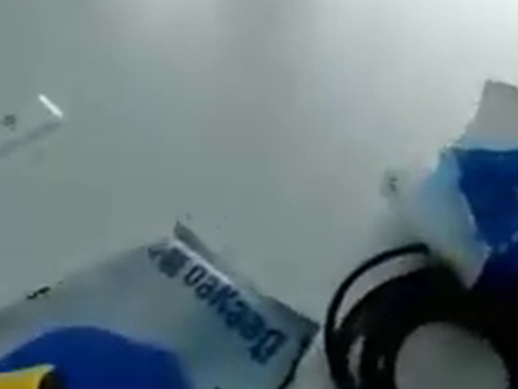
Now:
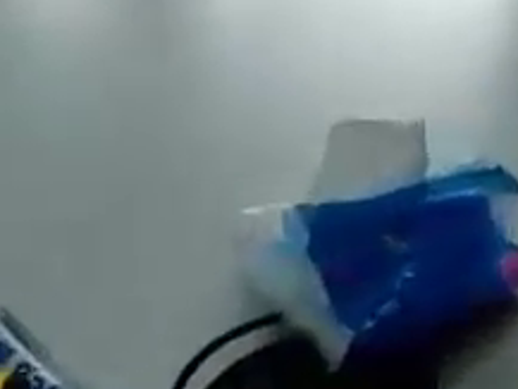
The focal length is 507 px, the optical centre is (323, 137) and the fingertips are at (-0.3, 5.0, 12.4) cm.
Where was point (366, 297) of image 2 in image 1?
[501, 227]
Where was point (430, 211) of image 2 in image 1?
out of view
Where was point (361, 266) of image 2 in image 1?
[498, 204]
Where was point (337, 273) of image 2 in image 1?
[480, 206]
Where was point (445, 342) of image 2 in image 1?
out of view
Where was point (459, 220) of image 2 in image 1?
out of view
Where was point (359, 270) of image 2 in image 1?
[496, 207]
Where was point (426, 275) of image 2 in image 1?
out of view
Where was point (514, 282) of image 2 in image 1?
out of view
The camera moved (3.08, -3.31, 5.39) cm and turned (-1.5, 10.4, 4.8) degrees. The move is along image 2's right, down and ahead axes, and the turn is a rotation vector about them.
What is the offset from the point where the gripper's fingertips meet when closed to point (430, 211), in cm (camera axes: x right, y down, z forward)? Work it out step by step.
In image 1: out of view, so can't triangulate
Depth by eye ~ 20.7 cm
Right of the camera ~ 4.5 cm
Down from the camera ~ 3.1 cm
Offset = (right, down, depth) - fingertips = (4.5, 3.1, 20.7) - (-0.3, 5.0, 12.4) = (4.8, -1.9, 8.3) cm
Is that point where the fingertips would close? no
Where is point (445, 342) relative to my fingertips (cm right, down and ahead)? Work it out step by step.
In image 1: out of view, so can't triangulate
Depth by eye ~ 22.5 cm
Right of the camera ~ 5.9 cm
Down from the camera ~ 9.9 cm
Offset = (right, down, depth) - fingertips = (5.9, 9.9, 22.5) - (-0.3, 5.0, 12.4) = (6.2, 4.9, 10.1) cm
Is that point where the fingertips would close? no
